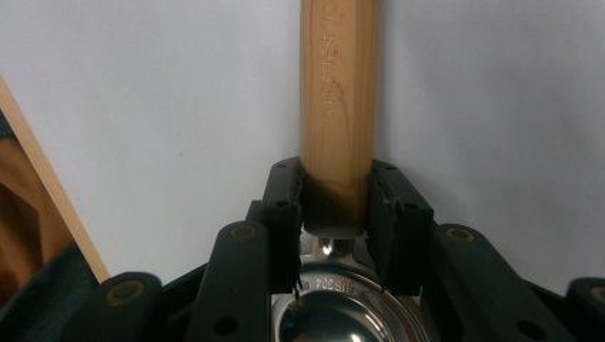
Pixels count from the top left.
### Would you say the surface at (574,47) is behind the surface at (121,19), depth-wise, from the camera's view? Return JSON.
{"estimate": false}

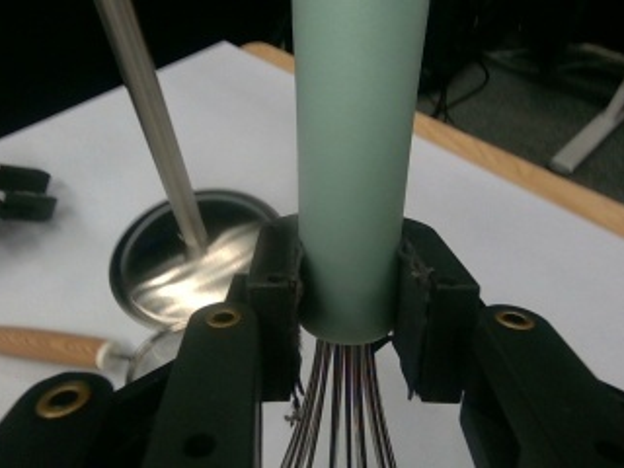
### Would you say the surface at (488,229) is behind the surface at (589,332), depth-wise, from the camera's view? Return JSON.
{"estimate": true}

